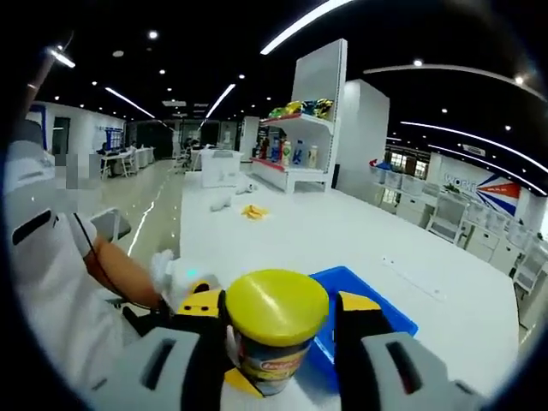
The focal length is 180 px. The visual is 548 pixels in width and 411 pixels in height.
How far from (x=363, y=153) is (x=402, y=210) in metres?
1.179

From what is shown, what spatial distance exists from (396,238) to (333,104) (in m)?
1.017

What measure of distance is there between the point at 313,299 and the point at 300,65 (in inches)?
79.71

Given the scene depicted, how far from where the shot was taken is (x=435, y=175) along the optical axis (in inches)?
181.66

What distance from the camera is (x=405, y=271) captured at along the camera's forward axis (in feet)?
1.516

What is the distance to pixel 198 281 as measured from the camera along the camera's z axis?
0.161 metres

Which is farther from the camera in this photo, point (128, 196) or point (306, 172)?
point (128, 196)

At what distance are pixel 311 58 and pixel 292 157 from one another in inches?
40.69

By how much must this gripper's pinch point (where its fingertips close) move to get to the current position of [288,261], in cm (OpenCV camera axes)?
(0.3, 9.9, 36.0)

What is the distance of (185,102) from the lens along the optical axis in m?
4.773

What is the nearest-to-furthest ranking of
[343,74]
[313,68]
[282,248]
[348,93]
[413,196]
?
[282,248] → [343,74] → [313,68] → [413,196] → [348,93]

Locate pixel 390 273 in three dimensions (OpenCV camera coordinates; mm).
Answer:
(325, 205, 453)

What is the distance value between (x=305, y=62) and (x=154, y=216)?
9.306ft

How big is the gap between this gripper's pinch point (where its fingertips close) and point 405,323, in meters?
0.262

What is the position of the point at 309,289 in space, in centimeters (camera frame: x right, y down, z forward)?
(1.6, 5.1, 10.1)

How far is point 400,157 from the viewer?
16.490ft

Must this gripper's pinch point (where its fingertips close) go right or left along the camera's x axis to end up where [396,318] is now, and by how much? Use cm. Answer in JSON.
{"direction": "right", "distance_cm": 19.1}

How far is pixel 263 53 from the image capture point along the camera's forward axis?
1988mm

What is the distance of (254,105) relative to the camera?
212.04 inches

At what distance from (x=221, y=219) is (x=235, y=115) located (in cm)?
631.2

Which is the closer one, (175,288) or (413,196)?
(175,288)

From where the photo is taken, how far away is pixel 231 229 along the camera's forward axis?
2.064 ft

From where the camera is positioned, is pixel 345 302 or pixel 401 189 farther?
pixel 401 189

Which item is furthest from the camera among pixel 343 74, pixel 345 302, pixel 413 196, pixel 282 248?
pixel 413 196

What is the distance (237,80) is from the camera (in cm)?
360.3

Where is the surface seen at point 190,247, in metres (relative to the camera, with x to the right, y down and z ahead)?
(-0.276, 0.122, 0.480)

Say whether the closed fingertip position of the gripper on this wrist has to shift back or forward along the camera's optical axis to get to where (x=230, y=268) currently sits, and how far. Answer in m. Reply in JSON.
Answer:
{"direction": "forward", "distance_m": 0.297}
